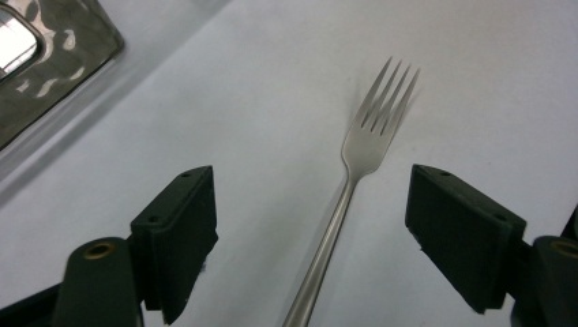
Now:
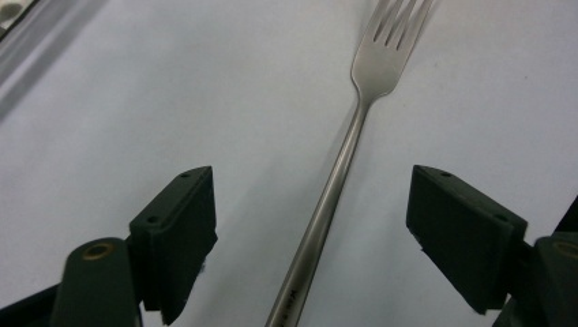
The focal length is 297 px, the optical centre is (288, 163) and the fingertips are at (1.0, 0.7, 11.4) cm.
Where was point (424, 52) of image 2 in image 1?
[404, 138]
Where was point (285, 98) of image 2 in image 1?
[284, 172]
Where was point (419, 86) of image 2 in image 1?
[399, 166]
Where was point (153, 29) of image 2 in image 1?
[175, 107]
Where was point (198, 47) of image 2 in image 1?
[212, 123]
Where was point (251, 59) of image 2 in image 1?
[257, 136]
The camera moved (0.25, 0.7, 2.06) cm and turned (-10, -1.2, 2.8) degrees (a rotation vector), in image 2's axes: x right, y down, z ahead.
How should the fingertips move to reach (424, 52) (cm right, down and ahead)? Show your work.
In image 1: (404, 138)
Lens distortion: small
Corrected for the turn = (404, 138) rotated by (10, 1.2, -2.8) degrees = (412, 78)
Parallax in y = 78 - 52 = 26 px
Pixels from centre = 78 - 163 = -85 px
Depth = (focal length * move down - pixels from centre * move ahead) / parallax = (297 * 0.7 - (-85) * 2.06) / 26 = (207.9 - (-175.1)) / 26 = 383 / 26 = 14.7 cm
Right of the camera = (x - centre x) * depth / focal length = (424 - 288) * 14.7 / 297 = 6.7 cm
Down from the camera = (y - centre y) * depth / focal length = (52 - 163) * 14.7 / 297 = -5.5 cm
Offset = (right, down, depth) - fingertips = (6.7, -5.5, 14.7) - (1.0, 0.7, 11.4) = (5.7, -6.2, 3.3) cm
Between the fingers? no
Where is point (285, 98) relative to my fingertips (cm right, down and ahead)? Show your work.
In image 1: (284, 172)
Lens distortion: small
Corrected for the turn = (284, 172) rotated by (10, 1.2, -2.8) degrees = (289, 120)
Parallax in y = 120 - 98 = 22 px
Pixels from centre = 120 - 163 = -43 px
Depth = (focal length * move down - pixels from centre * move ahead) / parallax = (297 * 0.7 - (-43) * 2.06) / 22 = (207.9 - (-88.58)) / 22 = 296.48 / 22 = 13.5 cm
Right of the camera = (x - centre x) * depth / focal length = (285 - 288) * 13.5 / 297 = -0.1 cm
Down from the camera = (y - centre y) * depth / focal length = (98 - 163) * 13.5 / 297 = -3.0 cm
Offset = (right, down, depth) - fingertips = (-0.1, -3.0, 13.5) - (1.0, 0.7, 11.4) = (-1.1, -3.7, 2.1) cm
Between the fingers? no
